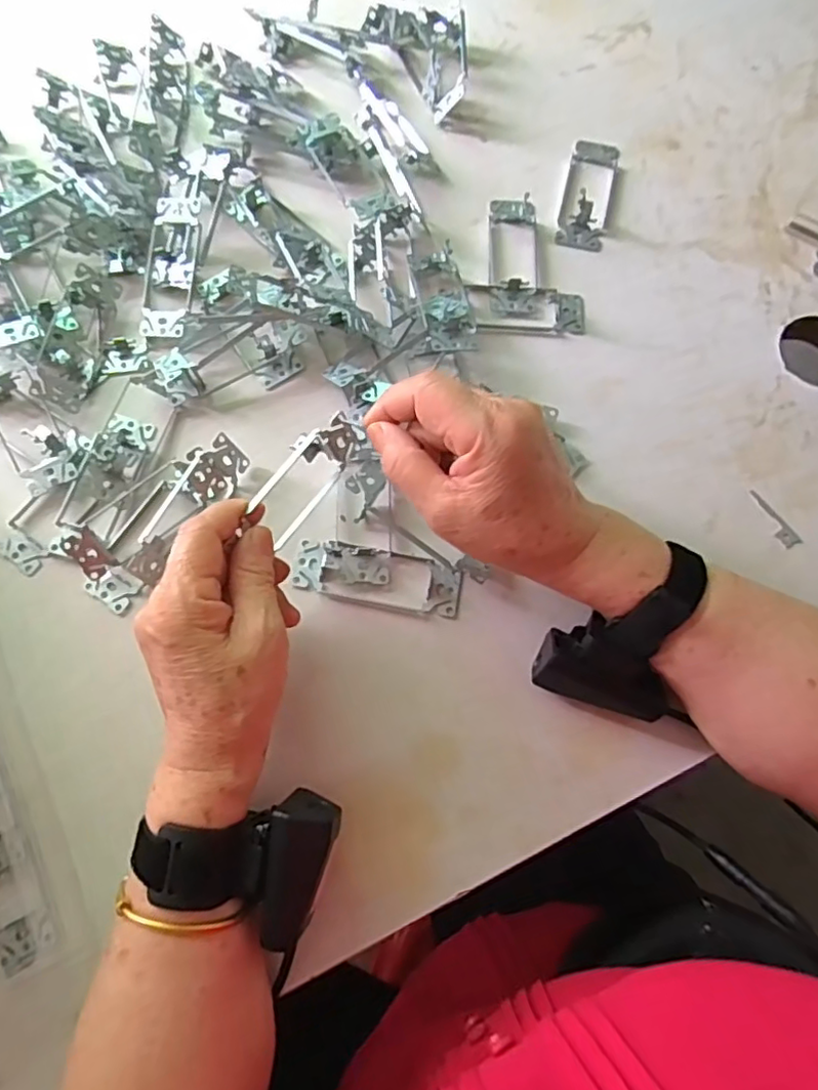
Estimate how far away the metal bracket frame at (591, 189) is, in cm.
48.3
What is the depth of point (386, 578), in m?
0.38
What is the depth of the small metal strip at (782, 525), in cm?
40.6
